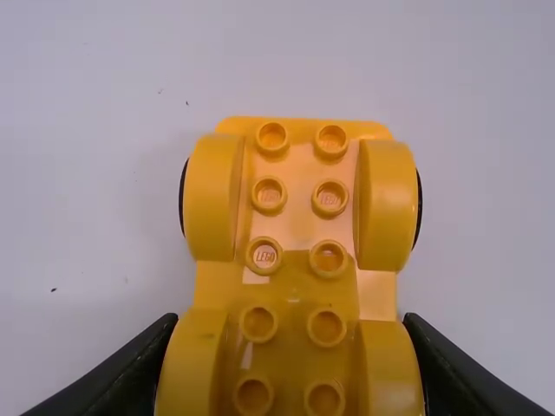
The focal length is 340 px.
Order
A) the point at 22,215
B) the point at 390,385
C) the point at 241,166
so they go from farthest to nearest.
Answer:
the point at 22,215, the point at 241,166, the point at 390,385

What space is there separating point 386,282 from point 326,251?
1.7 cm

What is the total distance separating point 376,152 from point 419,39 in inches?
2.74

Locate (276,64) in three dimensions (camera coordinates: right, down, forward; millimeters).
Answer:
(-3, -53, 122)

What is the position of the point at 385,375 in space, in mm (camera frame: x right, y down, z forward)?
(21, 34, 69)

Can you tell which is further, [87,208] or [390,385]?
[87,208]

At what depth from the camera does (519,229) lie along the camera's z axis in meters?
0.11

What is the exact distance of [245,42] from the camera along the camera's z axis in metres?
0.12

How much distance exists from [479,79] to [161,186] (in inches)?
4.60

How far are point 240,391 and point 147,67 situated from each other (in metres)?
0.11

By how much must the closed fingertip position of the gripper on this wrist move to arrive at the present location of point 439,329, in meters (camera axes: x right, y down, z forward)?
(0.045, 0.001, 0.005)

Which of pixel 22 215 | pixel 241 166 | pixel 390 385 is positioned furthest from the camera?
pixel 22 215

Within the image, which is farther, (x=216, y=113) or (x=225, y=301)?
(x=216, y=113)

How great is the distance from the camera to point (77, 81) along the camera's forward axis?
0.12 meters

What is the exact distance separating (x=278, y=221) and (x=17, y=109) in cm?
10.7

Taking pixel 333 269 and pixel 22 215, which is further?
pixel 22 215

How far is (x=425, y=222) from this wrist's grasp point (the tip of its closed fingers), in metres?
0.06

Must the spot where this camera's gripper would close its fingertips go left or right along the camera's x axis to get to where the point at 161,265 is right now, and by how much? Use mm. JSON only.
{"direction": "left", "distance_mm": 39}

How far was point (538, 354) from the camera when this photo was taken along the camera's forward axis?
9.7cm

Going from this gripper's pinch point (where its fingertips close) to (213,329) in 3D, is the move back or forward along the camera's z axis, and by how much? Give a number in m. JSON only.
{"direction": "back", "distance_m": 0.019}

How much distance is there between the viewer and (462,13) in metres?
0.13

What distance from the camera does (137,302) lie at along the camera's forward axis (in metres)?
0.10

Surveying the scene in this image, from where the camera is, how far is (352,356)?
7.8 cm

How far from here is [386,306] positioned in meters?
0.08

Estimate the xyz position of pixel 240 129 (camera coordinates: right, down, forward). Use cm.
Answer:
(-1.2, -2.3, 9.5)

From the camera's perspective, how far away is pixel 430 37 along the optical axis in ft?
0.41

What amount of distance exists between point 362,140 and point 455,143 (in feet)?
0.15
